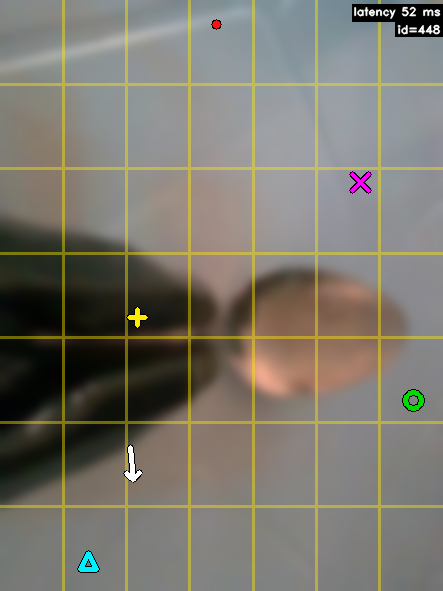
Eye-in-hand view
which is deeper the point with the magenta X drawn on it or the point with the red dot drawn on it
The point with the magenta X drawn on it, it's more distant.
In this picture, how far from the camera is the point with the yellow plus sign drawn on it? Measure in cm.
Depth: 6.6 centimeters.
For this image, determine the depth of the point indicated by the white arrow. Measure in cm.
10.3 centimeters or so.
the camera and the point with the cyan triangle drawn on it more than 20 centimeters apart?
no
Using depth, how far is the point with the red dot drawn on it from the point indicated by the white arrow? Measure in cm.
It's about 13.8 centimeters.
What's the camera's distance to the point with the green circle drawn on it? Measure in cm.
About 19.9 centimeters.
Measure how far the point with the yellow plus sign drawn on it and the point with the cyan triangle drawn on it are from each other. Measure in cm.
That's roughly 7.4 centimeters.
